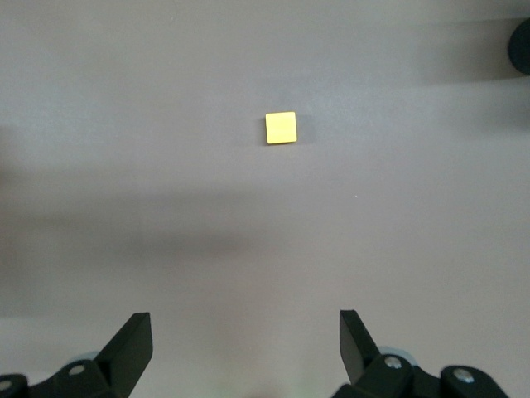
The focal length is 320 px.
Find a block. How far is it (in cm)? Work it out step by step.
Position in the image: (280, 128)
Edges: (280, 112), (282, 144)
Size in pixels = sqrt((282 - 280)**2 + (144 - 112)**2) = 32 px
Actual size ~ 5.2 cm
Distance = focal length * actual size / size in pixels = 320 * 5.2 / 32 = 52.0 cm
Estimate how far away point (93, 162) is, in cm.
60.4
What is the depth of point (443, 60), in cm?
55.5
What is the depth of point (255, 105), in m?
0.579
